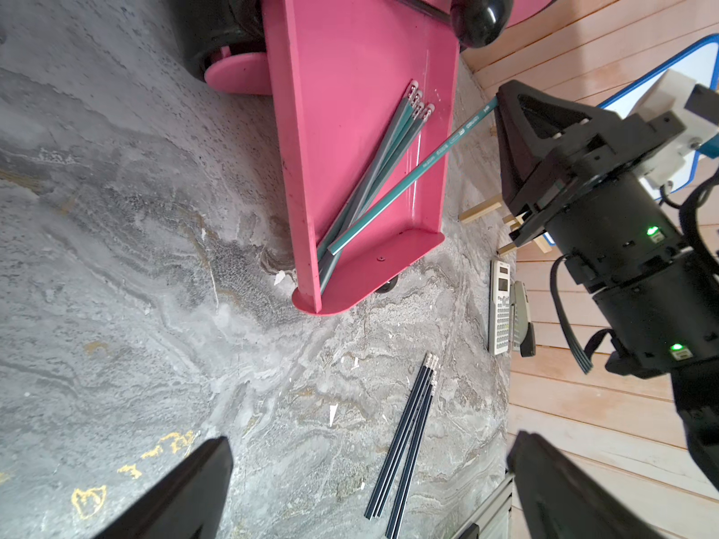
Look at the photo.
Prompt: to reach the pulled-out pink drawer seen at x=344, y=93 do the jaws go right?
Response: No

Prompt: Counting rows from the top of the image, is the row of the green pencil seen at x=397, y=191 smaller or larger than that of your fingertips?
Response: The row number is smaller for the green pencil seen at x=397, y=191.

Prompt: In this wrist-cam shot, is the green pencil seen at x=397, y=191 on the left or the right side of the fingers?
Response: The answer is right.

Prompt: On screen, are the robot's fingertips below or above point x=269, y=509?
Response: The robot's fingertips appear above point x=269, y=509 in the shot.

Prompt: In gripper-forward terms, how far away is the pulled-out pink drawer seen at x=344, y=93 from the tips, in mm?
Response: Approximately 168 mm.

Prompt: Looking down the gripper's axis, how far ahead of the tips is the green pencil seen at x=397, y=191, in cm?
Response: It's 14.7 cm.

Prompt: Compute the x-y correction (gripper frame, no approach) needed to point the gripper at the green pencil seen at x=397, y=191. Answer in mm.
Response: It's 18 mm right and 43 mm up.

